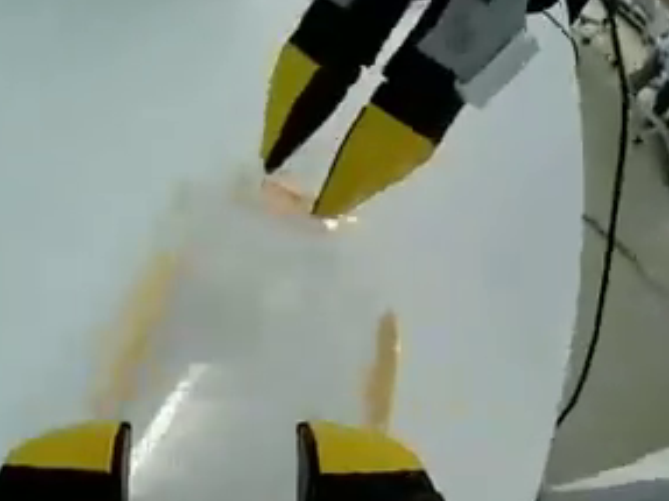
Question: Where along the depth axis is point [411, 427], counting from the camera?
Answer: Its depth is about 276 mm.

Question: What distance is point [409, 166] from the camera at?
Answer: That's 163 mm.

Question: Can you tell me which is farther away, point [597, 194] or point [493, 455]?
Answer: Point [597, 194] is the more distant one.

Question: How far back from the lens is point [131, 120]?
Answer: It's 310 mm away.

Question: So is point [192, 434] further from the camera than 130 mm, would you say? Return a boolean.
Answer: true

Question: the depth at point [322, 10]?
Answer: 175 mm from the camera.

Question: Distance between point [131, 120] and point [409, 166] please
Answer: I'd say 228 mm.

